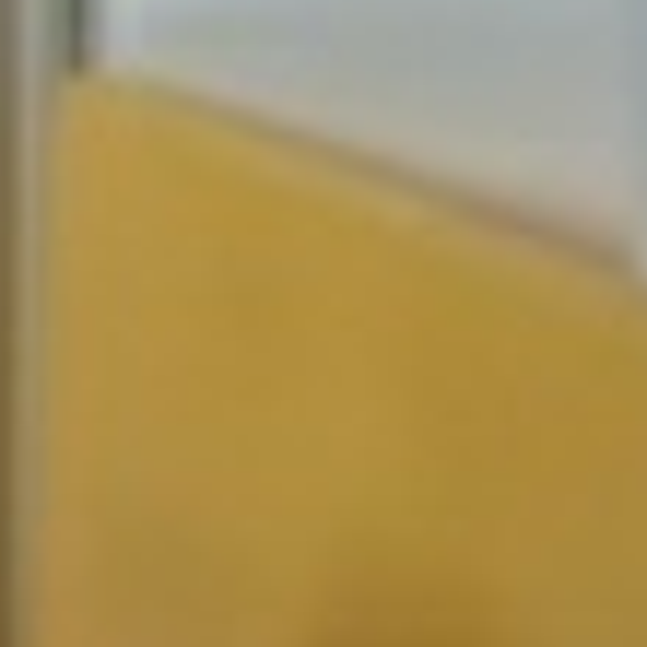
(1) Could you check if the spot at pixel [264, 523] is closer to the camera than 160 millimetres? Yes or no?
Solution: yes
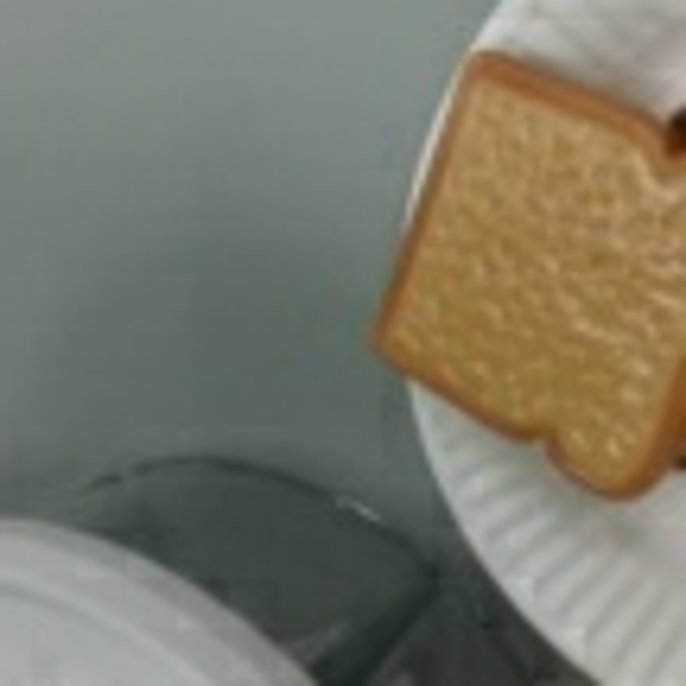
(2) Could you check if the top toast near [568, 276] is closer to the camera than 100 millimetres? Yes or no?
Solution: no
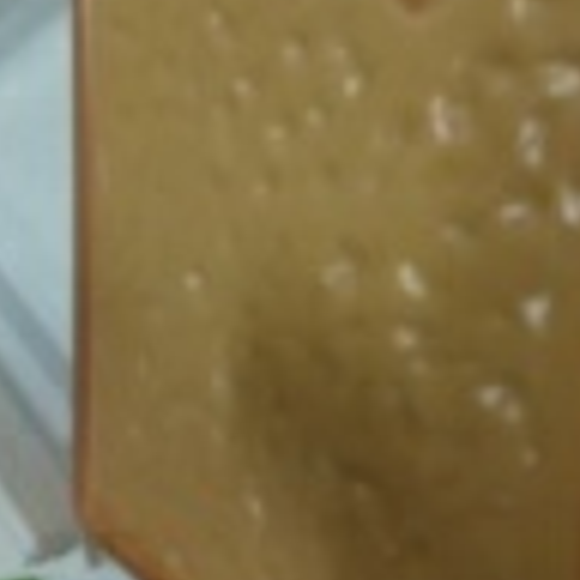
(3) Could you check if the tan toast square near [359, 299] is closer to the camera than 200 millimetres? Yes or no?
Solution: yes
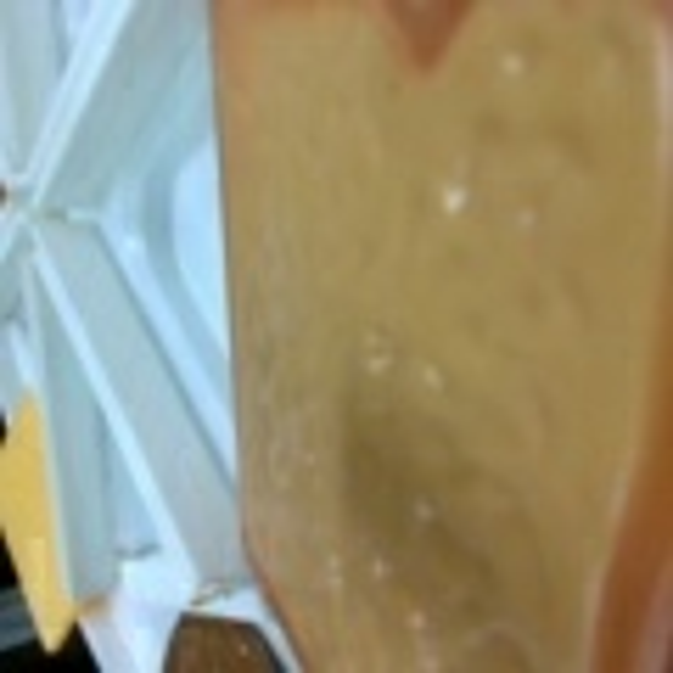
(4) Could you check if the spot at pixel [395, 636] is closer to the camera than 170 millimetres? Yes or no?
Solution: yes
